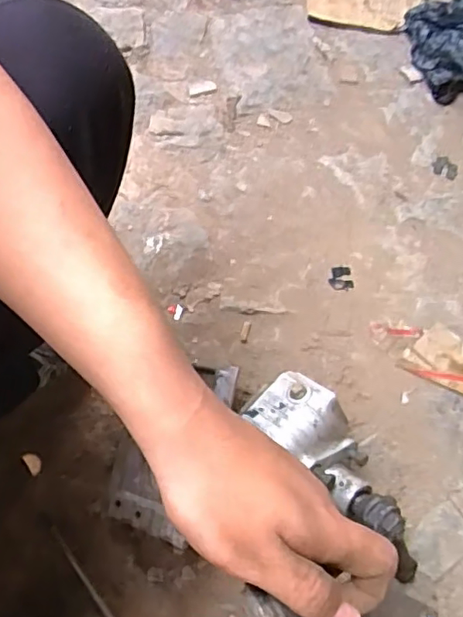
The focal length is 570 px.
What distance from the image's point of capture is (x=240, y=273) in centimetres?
83.4

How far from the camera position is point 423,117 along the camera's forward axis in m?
0.93

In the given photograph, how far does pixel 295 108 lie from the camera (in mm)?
920

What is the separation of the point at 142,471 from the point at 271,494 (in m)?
0.45

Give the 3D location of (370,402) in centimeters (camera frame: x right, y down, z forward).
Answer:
(18.0, 12.6, 79.8)

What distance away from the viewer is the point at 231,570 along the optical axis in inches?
10.96

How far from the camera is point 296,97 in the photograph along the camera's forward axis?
924 mm

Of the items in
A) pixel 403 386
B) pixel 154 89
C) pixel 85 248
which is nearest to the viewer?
pixel 85 248

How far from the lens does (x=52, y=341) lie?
0.973 feet

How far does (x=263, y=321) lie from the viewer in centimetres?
81.0

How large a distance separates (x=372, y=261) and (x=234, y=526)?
639 mm

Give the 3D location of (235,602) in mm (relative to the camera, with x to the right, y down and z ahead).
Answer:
(2, 353, 685)

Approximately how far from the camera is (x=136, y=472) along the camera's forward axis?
0.70 metres

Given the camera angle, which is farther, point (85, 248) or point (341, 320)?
point (341, 320)

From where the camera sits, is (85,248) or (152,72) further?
(152,72)

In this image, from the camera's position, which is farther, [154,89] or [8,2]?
[154,89]

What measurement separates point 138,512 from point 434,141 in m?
0.69

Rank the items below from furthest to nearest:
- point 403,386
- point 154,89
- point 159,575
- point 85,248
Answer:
point 154,89 > point 403,386 > point 159,575 > point 85,248

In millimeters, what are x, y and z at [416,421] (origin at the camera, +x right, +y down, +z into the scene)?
(235, 149, 791)

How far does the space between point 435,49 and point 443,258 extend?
0.33m

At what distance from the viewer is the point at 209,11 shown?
96.7 cm

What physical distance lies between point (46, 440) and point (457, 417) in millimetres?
533

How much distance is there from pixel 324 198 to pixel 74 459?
0.52 meters
